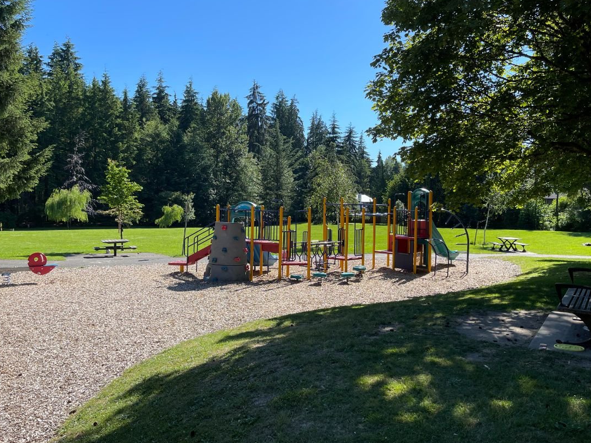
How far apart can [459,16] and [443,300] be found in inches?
206

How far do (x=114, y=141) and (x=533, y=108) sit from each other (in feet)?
202

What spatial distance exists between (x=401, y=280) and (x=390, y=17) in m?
8.75

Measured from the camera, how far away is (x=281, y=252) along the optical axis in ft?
47.9

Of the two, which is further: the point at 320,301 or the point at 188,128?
the point at 188,128

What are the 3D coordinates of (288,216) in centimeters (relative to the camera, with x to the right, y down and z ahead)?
(-26, -18, 1611)

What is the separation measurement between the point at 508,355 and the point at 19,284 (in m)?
14.0

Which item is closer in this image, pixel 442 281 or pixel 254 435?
pixel 254 435

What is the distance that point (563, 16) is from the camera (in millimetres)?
7572

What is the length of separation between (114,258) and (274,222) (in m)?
8.04

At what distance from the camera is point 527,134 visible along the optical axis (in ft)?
31.7

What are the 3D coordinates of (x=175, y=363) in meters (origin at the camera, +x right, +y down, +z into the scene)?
(-1.70, 2.02, 6.30)

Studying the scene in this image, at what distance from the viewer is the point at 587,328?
18.9 feet

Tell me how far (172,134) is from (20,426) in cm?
6357

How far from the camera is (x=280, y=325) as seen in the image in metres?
8.07

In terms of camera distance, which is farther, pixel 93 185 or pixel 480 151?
pixel 93 185

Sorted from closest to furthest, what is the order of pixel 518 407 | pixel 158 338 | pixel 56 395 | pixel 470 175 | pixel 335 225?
pixel 518 407, pixel 56 395, pixel 158 338, pixel 470 175, pixel 335 225

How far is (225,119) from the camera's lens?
66.8m

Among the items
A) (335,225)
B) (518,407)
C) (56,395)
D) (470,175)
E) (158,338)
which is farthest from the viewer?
(335,225)

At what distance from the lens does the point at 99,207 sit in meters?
57.6

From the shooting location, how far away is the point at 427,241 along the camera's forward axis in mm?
16205

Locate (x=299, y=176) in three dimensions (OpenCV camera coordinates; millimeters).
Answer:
(733, -7621, 75327)

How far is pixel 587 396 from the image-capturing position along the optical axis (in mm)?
3837
